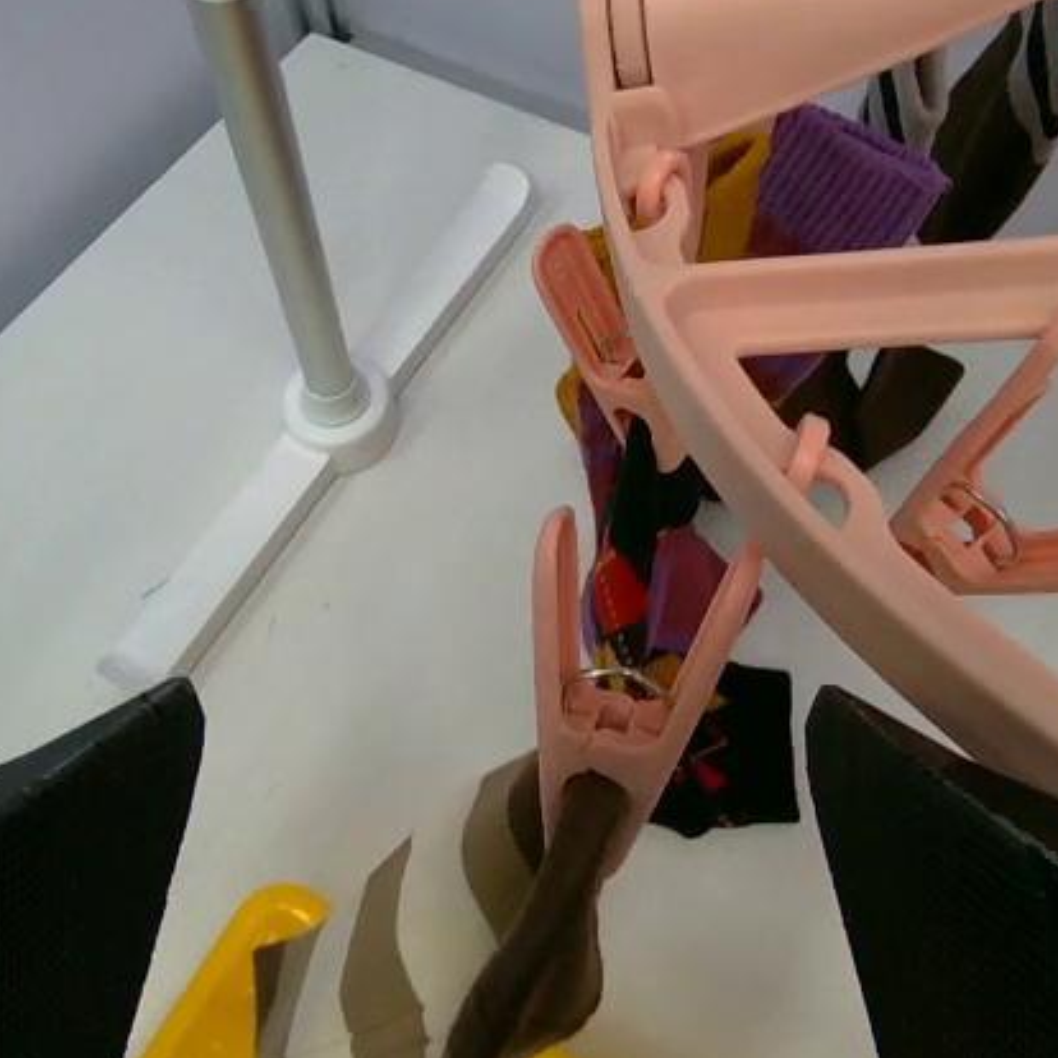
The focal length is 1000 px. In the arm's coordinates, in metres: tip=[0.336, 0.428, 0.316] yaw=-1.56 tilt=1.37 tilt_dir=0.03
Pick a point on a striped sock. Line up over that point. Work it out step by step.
Striped sock: at (364, 1003)
Where the gripper would land: (581, 965)
Error right in the image ≈ -0.036 m
Error up in the image ≈ -0.035 m
Image right, in the arm's axes = (cos(yaw), sin(yaw)) = (cos(-1.56), sin(-1.56)) = (0.011, -1.000)
Image up, in the arm's axes = (-sin(yaw), cos(yaw)) = (1.000, 0.011)
Move = error right × image right + error up × image up = -0.036 × (0.011, -1.000) + (-0.035) × (1.000, 0.011) = (-0.035, 0.036) m
New position = tip + move = (0.336, 0.428) + (-0.035, 0.036) = (0.301, 0.464) m
Distance to move = √((-0.035)² + 0.036²) = 0.050 m
Lined up before the move (within 0.02 m)? 0.050 ≥ 0.02, so no
